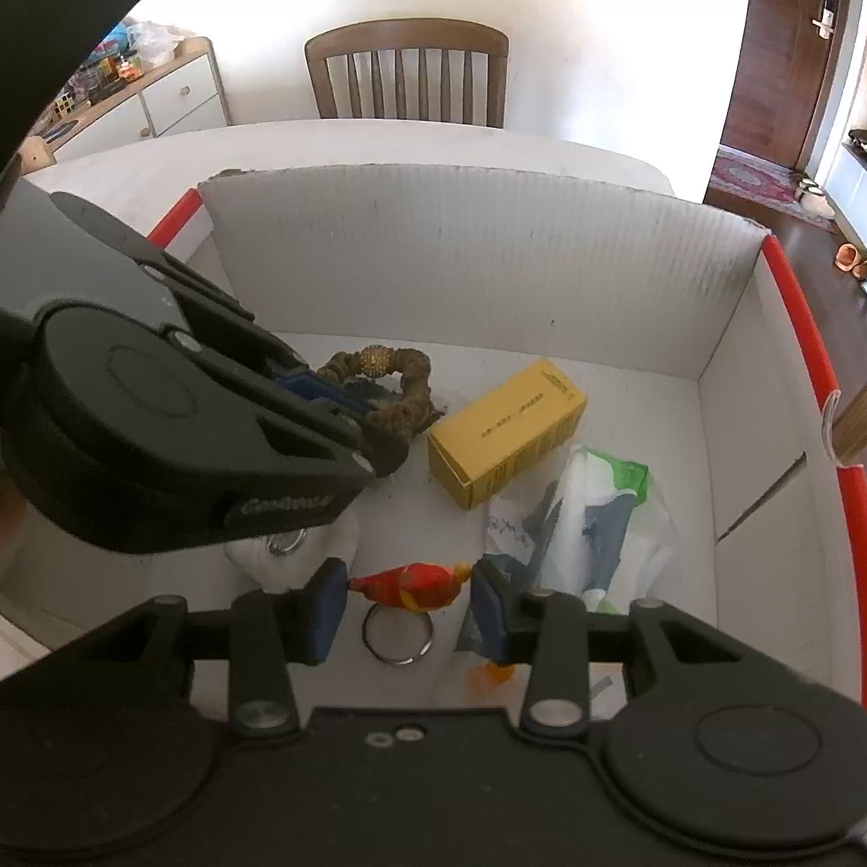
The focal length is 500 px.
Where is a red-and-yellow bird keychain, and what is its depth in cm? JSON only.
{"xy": [419, 588], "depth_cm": 13.4}
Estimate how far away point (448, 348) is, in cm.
27.0
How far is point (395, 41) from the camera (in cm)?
79.3
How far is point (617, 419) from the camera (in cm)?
23.9
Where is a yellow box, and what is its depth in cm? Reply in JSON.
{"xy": [505, 431], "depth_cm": 20.4}
